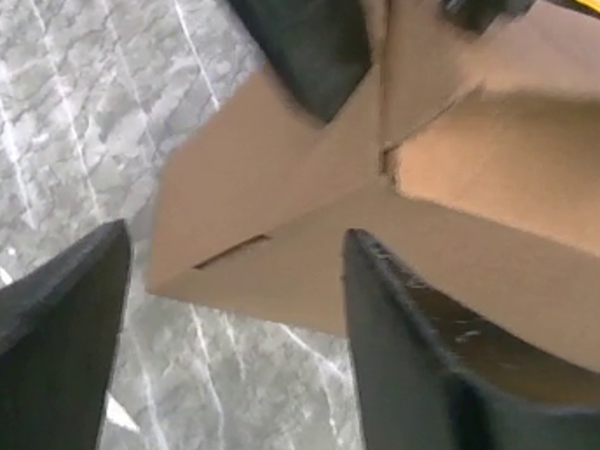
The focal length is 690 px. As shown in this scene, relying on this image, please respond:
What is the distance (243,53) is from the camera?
36.5 cm

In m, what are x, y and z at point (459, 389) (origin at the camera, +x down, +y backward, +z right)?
(0.017, -0.072, 0.016)

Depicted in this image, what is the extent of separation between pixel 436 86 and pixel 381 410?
0.205 ft

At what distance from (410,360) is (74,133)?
0.250 metres

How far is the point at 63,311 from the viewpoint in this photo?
0.108 meters

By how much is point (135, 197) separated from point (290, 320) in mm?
91

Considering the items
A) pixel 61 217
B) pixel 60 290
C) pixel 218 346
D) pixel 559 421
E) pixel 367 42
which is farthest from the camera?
pixel 218 346

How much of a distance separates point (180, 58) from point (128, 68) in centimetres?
3.0

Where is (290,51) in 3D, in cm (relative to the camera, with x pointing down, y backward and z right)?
(-3.2, -12.2, -0.2)

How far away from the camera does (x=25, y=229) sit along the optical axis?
0.933ft

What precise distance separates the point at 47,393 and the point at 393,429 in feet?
0.171

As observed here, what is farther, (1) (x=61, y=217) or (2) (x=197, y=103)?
(2) (x=197, y=103)

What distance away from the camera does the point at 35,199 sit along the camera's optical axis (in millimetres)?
290

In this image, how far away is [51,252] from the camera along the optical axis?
0.287 meters

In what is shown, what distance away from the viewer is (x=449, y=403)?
0.248ft

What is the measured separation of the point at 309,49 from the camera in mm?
125

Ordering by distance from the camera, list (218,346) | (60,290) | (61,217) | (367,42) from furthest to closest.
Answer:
(218,346), (61,217), (367,42), (60,290)

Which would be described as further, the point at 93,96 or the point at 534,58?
the point at 93,96

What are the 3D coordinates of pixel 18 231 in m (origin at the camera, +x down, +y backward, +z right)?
(0.003, -0.282, -0.119)

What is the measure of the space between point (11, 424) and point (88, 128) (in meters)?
0.240

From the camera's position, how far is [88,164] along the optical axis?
30.5cm

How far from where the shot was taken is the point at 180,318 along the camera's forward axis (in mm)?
308

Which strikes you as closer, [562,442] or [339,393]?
[562,442]
